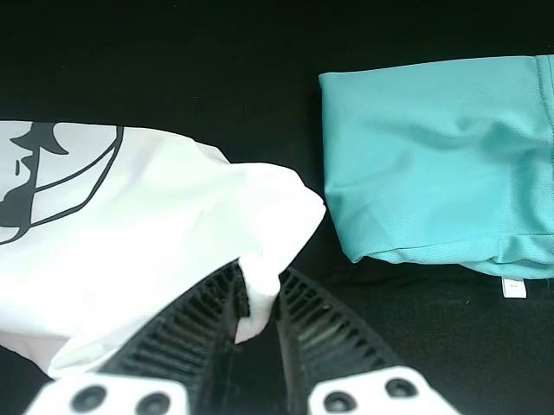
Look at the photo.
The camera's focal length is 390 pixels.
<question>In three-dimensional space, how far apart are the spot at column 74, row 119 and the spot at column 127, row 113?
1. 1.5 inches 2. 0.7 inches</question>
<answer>1.</answer>
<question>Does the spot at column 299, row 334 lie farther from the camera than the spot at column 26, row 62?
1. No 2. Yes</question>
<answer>1.</answer>
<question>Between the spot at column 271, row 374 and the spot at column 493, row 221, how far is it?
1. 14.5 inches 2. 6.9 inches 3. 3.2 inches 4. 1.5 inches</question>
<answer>2.</answer>
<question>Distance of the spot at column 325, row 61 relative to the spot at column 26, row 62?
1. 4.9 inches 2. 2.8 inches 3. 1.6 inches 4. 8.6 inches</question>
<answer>4.</answer>
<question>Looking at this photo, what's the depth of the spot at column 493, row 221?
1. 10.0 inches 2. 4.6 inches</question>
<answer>1.</answer>
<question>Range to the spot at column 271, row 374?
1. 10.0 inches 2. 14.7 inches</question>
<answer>1.</answer>
